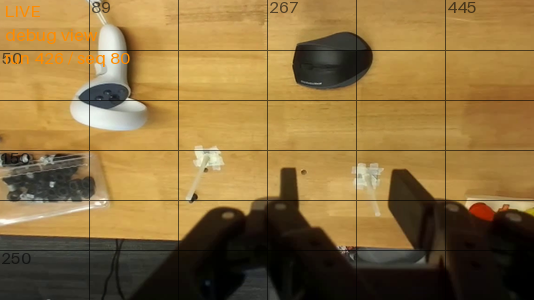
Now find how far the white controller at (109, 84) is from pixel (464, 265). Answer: 484 millimeters.
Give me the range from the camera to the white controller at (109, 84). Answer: 472 millimeters.
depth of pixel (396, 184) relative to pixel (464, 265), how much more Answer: 72 millimeters.
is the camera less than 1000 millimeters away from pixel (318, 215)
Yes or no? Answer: Yes.
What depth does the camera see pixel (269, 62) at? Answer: 476 millimeters.
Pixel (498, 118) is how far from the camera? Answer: 473 millimeters.
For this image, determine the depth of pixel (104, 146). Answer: 570 millimeters.
